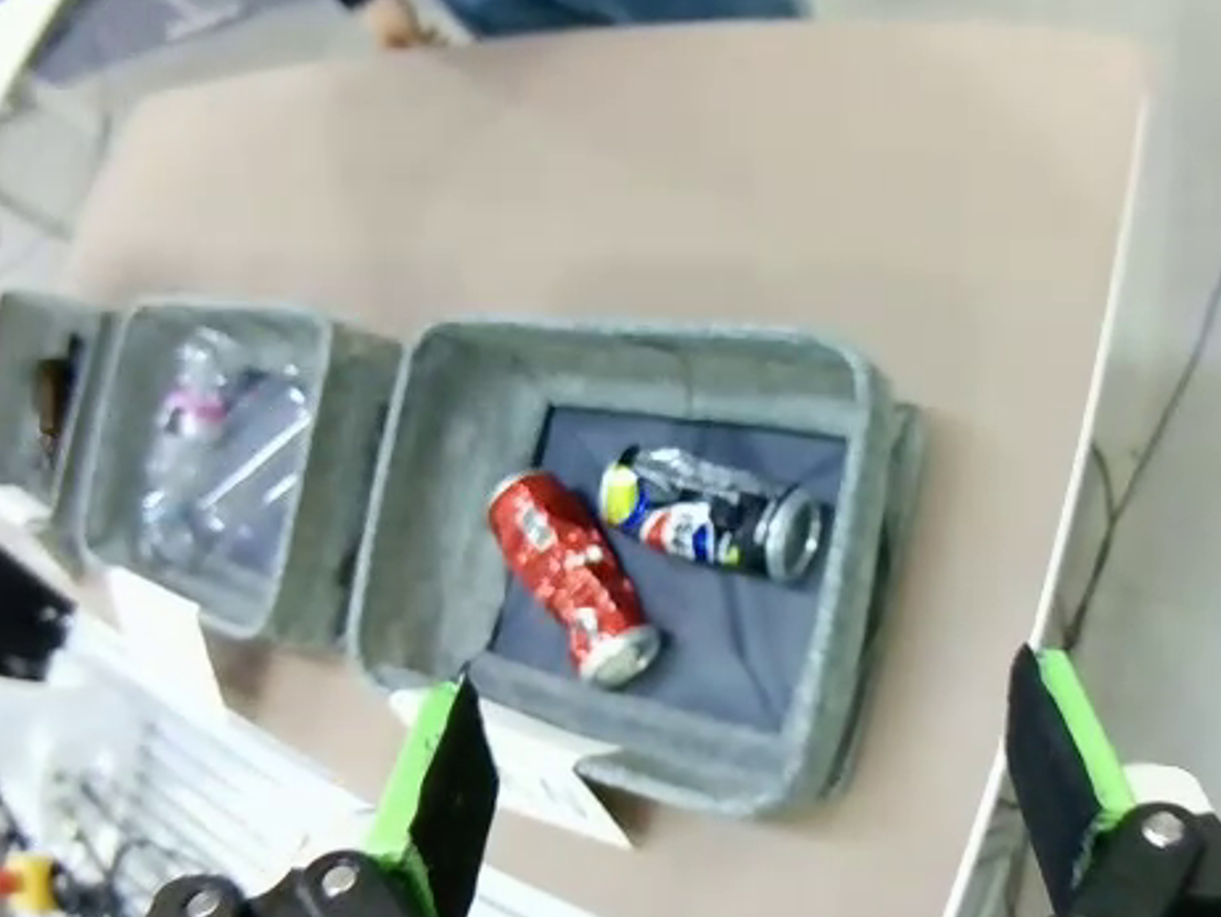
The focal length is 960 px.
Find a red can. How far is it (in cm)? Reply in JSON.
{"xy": [558, 553], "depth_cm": 53.8}
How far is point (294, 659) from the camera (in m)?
0.653
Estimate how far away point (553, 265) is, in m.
0.642
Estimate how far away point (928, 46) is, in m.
0.579
